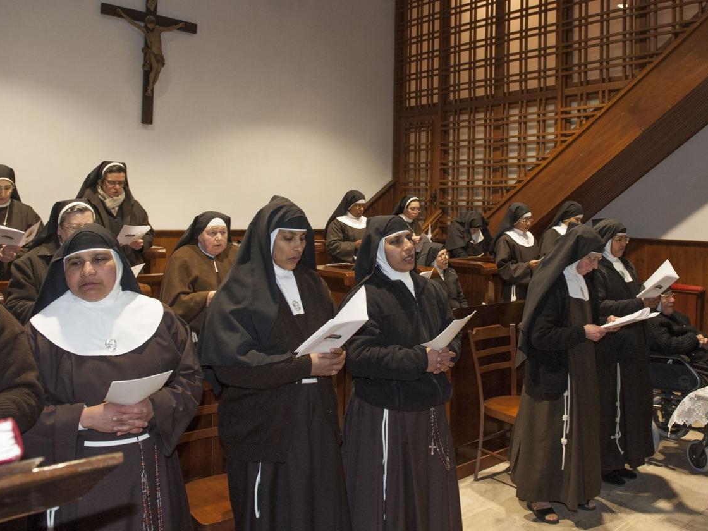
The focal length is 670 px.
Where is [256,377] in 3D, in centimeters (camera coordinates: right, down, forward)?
(-37, 43, 256)

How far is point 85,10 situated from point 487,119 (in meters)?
5.24

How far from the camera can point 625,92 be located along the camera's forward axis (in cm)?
717

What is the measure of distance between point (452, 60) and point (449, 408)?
21.9ft

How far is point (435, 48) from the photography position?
32.8 ft

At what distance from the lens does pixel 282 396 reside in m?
2.66

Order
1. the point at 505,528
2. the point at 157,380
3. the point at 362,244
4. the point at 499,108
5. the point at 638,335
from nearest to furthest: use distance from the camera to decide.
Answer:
1. the point at 157,380
2. the point at 362,244
3. the point at 505,528
4. the point at 638,335
5. the point at 499,108

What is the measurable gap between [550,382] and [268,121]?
6.09 metres

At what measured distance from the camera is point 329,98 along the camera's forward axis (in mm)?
9567

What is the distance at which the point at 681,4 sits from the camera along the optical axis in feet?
23.1

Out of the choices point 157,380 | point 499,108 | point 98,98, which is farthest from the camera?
point 499,108

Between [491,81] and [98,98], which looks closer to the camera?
[98,98]

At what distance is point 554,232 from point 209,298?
4192 millimetres

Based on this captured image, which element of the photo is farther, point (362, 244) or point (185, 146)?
point (185, 146)

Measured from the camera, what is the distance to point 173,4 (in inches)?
309

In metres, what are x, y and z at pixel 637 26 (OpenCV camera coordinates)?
(3.24, -2.74, 7.66)

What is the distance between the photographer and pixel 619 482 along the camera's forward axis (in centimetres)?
458

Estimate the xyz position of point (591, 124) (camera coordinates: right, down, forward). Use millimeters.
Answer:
(2646, -1568, 7454)

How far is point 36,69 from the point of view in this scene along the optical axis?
6.91 m

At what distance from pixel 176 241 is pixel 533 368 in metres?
5.27

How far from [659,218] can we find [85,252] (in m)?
7.27

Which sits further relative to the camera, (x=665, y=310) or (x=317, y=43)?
(x=317, y=43)

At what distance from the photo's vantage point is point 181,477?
2386 mm
